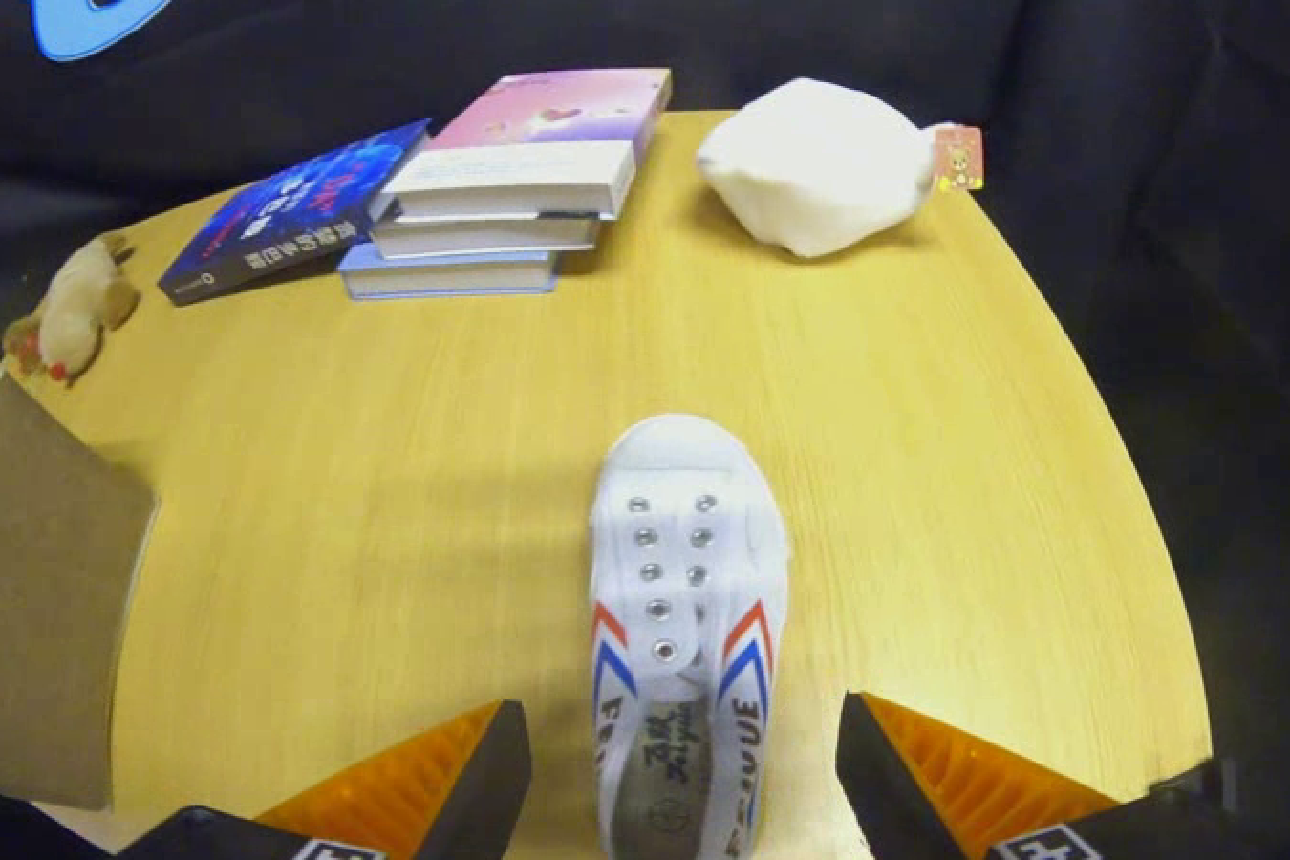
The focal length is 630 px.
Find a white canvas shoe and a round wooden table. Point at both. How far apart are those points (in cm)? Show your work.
White canvas shoe: pixel (687, 648), depth ~ 23.3 cm
Round wooden table: pixel (365, 480), depth ~ 33.4 cm
Offset across the image ~ 20.0 cm
Depth offset = 33.4 - 23.3 = 10.1 cm
Total distance = sqrt(offset across the image**2 + depth offset**2) = sqrt(20.0**2 + 10.1**2) = 22.4 cm
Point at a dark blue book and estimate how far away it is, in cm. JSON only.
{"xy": [285, 213], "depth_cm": 41.2}
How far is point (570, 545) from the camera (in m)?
0.306
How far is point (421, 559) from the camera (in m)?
0.303
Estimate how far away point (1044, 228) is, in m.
0.751
